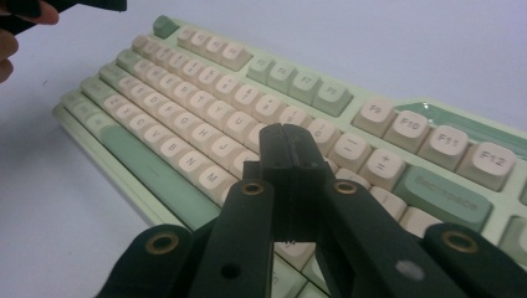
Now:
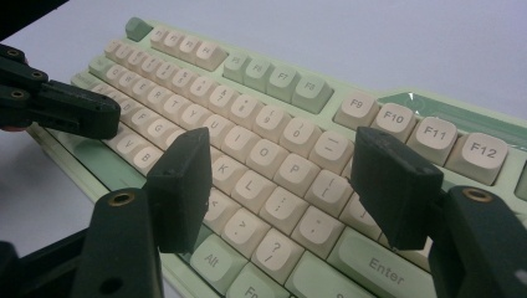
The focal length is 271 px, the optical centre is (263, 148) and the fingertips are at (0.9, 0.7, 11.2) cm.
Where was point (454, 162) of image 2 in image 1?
[464, 167]
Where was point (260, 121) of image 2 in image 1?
[283, 120]
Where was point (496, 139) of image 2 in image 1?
[505, 149]
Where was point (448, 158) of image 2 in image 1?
[458, 164]
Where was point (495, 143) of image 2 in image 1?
[503, 153]
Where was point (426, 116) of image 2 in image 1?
[440, 124]
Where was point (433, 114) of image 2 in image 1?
[446, 123]
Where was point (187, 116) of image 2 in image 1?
[212, 111]
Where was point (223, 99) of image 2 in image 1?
[247, 98]
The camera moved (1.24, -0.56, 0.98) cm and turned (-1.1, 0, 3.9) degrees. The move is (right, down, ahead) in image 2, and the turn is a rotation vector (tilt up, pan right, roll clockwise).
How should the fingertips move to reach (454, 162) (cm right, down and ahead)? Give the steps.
In image 1: (464, 167)
Lens distortion: small
Corrected for the turn = (464, 167) rotated by (1.1, 0, -3.9) degrees = (465, 148)
Parallax in y = 148 − 162 = -14 px
Pixels from centre = 148 − 148 = 0 px
Depth = (focal length × move down − pixels from centre × move ahead) / parallax = (271 × (-0.56) − 0 × 0.98) / (-14) = (-151.76 − 0) / (-14) = -151.76 / (-14) = 10.8 cm
Right of the camera = (x − centre x) × depth / focal length = (454 − 263) × 10.8 / 271 = 7.6 cm
Down from the camera = (y − centre y) × depth / focal length = (162 − 148) × 10.8 / 271 = 0.6 cm
From the fingertips = (right, down, depth) − fingertips = (7.6, 0.6, 10.8) − (0.9, 0.7, 11.2) = (6.7, -0.1, -0.4) cm
Between the fingers? no
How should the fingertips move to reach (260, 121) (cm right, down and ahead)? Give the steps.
In image 1: (283, 120)
Lens distortion: small
Corrected for the turn = (283, 120) rotated by (1.1, 0, -3.9) degrees = (281, 113)
Parallax in x = 281 − 260 = 21 px
Pixels from centre = 281 − 263 = 18 px
Depth = (focal length × move right − pixels from centre × move ahead) / parallax = (271 × 1.24 − 18 × 0.98) / 21 = (336.04 − 17.64) / 21 = 318.4 / 21 = 15.2 cm
Right of the camera = (x − centre x) × depth / focal length = (260 − 263) × 15.2 / 271 = -0.2 cm
Down from the camera = (y − centre y) × depth / focal length = (121 − 148) × 15.2 / 271 = -1.5 cm
From the fingertips = (right, down, depth) − fingertips = (-0.2, -1.5, 15.2) − (0.9, 0.7, 11.2) = (-1.1, -2.2, 4.0) cm
Between the fingers? no
